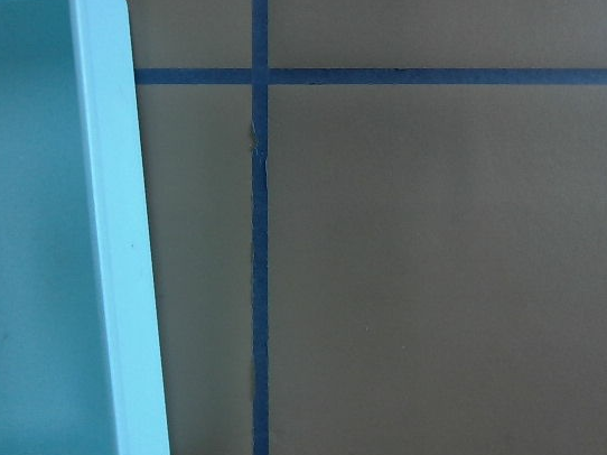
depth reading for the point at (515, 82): 330 mm.
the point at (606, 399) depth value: 336 mm.
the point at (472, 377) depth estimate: 336 mm.
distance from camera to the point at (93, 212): 228 mm.
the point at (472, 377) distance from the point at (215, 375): 166 mm.
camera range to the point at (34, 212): 331 mm.
